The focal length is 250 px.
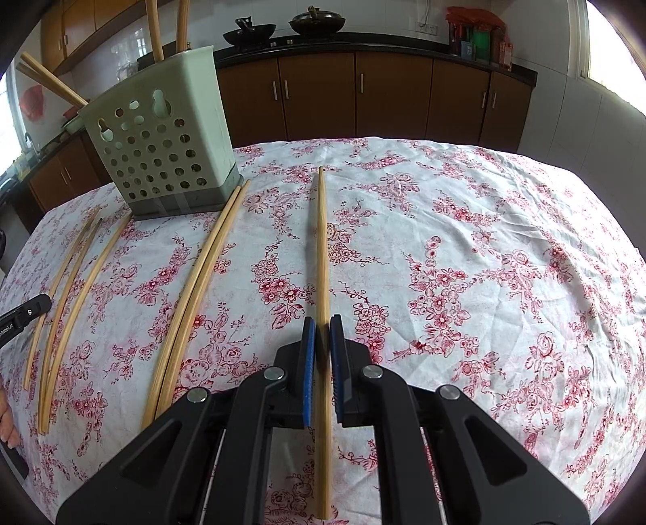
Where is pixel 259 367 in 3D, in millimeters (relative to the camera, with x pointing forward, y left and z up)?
(118, 33, -54)

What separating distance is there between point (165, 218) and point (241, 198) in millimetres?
84

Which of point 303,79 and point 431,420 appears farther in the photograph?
point 303,79

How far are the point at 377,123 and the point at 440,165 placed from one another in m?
1.152

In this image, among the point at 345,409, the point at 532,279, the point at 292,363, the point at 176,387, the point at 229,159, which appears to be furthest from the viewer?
the point at 229,159

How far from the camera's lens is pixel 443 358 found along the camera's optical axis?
0.375 feet

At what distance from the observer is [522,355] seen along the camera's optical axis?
0.347 feet

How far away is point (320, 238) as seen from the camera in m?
0.172

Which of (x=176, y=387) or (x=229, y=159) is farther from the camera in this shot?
(x=229, y=159)

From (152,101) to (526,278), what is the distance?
1.010ft

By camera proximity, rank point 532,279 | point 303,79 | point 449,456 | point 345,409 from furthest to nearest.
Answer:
point 303,79
point 532,279
point 345,409
point 449,456

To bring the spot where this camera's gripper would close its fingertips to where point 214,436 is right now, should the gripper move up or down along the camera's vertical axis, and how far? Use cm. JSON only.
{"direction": "down", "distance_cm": 1.8}

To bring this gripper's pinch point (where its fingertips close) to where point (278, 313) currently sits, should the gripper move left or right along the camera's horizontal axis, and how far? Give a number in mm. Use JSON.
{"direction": "left", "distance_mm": 26}

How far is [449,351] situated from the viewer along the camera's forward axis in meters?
0.116

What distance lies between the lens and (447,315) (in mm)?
131

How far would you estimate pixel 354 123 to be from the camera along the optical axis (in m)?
1.194

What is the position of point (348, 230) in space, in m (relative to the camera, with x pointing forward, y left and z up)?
(0.182, -0.019, 0.023)

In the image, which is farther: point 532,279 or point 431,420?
point 532,279

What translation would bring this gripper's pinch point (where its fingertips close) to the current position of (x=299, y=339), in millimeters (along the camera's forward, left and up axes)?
(-1, 13, -4)

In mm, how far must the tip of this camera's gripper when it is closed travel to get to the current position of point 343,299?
23

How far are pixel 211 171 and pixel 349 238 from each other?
125 millimetres

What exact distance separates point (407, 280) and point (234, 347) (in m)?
0.111

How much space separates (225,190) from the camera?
7.98 inches

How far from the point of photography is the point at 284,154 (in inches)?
10.75

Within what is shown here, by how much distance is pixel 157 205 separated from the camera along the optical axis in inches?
8.03

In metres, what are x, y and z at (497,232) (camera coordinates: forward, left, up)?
(0.176, -0.151, 0.026)

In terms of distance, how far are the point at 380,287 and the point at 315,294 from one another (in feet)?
0.128
